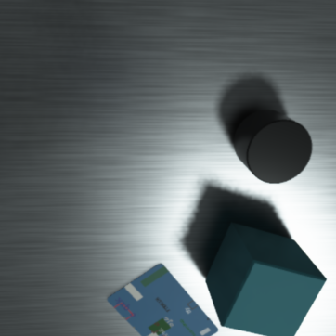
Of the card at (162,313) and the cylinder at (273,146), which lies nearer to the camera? cylinder
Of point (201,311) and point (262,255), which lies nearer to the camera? point (262,255)
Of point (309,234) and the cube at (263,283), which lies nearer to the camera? cube at (263,283)
